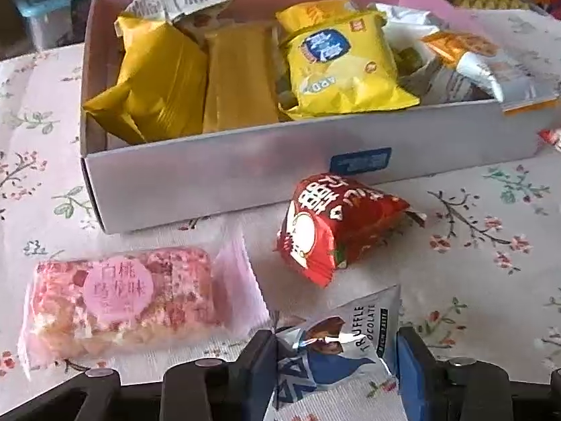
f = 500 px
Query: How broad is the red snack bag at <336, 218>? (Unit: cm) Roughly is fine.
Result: My estimate is 4 centimetres.
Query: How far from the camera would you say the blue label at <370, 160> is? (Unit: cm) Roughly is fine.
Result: It's roughly 24 centimetres from the lens.
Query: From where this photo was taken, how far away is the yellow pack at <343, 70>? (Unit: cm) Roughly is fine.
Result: 23 centimetres.
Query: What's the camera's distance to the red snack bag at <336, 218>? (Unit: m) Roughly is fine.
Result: About 0.19 metres from the camera.
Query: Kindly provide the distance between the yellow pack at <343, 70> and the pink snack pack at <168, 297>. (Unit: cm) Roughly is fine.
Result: The distance is about 13 centimetres.
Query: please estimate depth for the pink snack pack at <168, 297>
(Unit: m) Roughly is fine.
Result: Somewhere near 0.18 metres.
